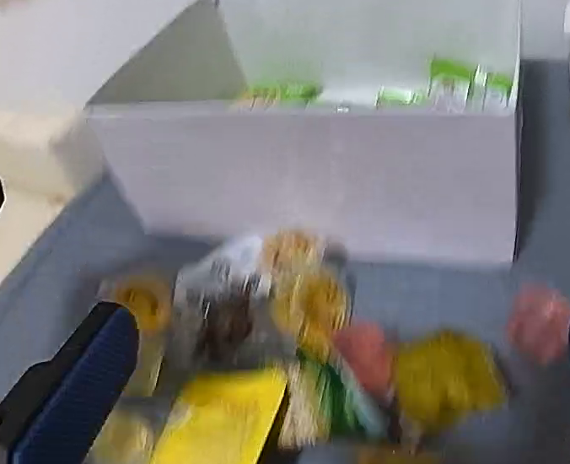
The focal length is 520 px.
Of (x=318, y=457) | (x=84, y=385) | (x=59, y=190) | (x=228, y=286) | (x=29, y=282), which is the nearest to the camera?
(x=84, y=385)

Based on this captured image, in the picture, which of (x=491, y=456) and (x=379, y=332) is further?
(x=379, y=332)

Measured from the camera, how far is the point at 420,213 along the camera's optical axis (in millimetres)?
286

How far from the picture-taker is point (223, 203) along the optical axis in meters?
0.34

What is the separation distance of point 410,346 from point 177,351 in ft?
0.49

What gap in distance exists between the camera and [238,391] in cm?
26.2

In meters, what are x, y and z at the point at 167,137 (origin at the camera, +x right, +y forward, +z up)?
(-0.074, 0.314, 0.057)

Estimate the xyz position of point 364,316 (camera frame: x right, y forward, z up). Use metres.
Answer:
(0.047, 0.306, -0.051)

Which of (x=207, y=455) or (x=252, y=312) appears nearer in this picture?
(x=207, y=455)

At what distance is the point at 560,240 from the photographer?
11.64 inches

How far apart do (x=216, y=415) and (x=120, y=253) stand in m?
0.19

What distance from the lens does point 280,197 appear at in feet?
1.04

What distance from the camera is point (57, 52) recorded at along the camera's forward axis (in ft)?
2.69

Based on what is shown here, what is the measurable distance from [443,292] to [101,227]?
290mm

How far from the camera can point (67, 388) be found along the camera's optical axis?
0.08 m

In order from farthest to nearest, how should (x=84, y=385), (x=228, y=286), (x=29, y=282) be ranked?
(x=29, y=282)
(x=228, y=286)
(x=84, y=385)

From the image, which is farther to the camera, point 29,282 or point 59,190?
point 59,190

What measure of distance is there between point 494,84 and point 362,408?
287mm

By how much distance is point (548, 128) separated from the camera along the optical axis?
14.40 inches

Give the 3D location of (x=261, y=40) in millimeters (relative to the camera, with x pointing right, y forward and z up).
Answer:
(-25, 474, 182)

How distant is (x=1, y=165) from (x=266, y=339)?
97.1 cm

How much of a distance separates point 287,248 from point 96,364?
23.2cm

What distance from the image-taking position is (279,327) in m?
0.30
